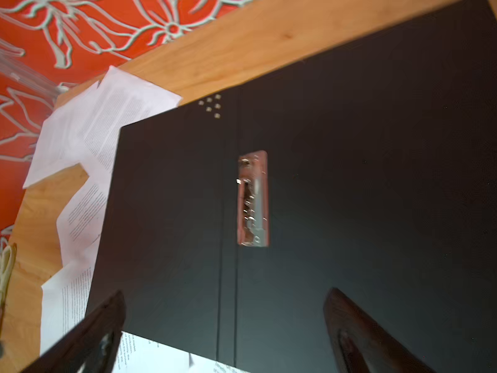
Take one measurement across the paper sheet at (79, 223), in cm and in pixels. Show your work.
True size ≈ 14.5 cm
Opposite edges: (60, 249), (105, 192)
Size in the image = √((105 - 60)² + (249 - 192)²) = 73 px
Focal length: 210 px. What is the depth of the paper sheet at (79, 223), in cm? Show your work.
Depth = focal length × true size / size in the image = 210 × 14.5 / 73 = 41.7 cm
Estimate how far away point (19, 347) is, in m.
0.389
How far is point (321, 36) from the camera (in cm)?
24.8
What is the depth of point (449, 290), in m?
0.144
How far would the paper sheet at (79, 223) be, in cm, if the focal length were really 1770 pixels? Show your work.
Depth = focal length × true size / size in the image = 1770 × 14.5 / 73 = 351.6 cm
